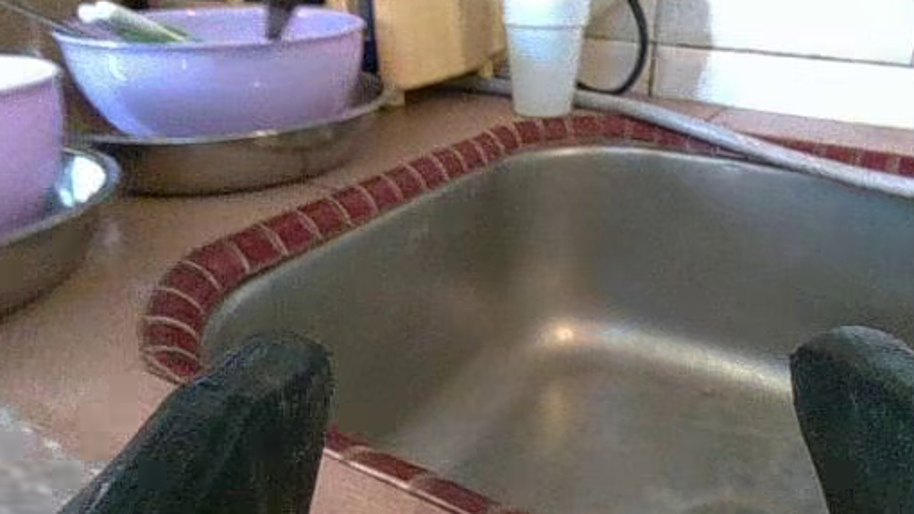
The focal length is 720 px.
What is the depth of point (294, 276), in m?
0.297
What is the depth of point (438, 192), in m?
0.379
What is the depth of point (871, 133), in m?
0.437
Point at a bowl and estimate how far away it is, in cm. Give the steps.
Pixel: (230, 83)
Opposite edges: (76, 78), (359, 64)
Span in pixels = sqrt((359 - 76)^2 + (78 - 64)^2) = 283 px
Actual span: about 12.8 cm
Distance = focal length * actual span / span in pixels = 720 * 12.8 / 283 = 32.6 cm
